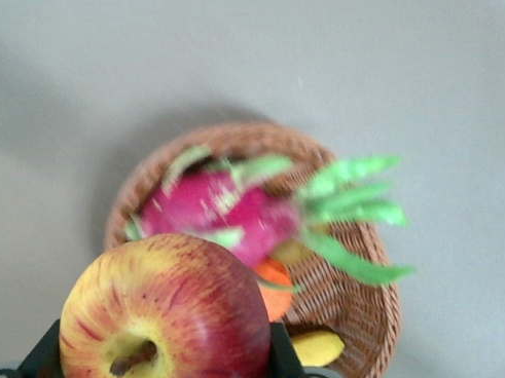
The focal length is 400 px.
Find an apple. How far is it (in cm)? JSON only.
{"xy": [165, 331], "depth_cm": 11.3}
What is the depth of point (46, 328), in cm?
43.6
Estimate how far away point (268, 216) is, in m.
0.305
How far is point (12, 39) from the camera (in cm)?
34.9
